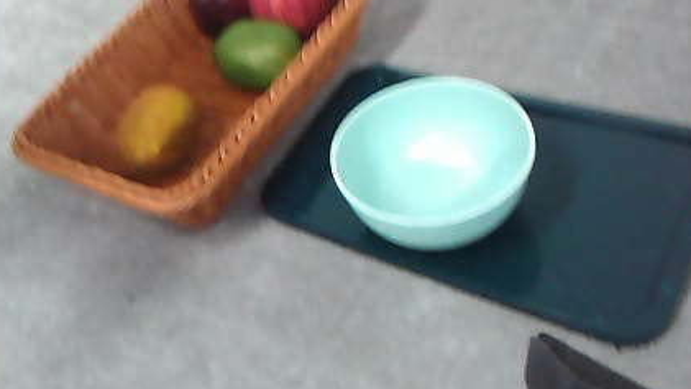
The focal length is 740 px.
end effector approach offset of the yellow-brown fruit	41.6 cm
the plate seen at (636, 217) side relative to gripper (left/right)	Right
the mint-green bowl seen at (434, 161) side-to-side offset from the fingertips	12.0 cm right
lateral correction for the yellow-brown fruit	Left
viewer distance to the plate	44.0 cm
remaining fingertip advance to the mint-green bowl	36.4 cm
